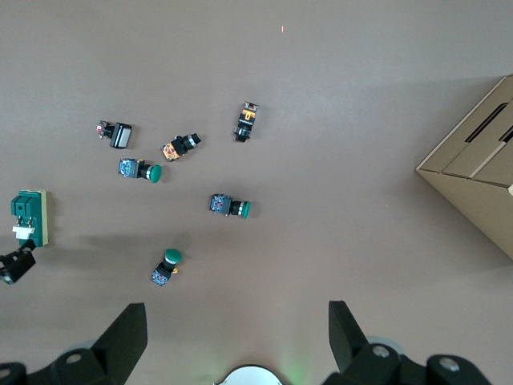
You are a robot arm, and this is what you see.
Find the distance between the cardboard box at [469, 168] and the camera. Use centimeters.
Maybe 48.7 cm.

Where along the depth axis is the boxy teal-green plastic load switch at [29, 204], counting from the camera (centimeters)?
Around 63.2 cm.

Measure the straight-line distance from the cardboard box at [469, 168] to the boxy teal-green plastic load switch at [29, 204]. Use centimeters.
Straight line: 82.1 cm.

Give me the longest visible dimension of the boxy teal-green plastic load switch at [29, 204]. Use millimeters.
101 mm end to end.

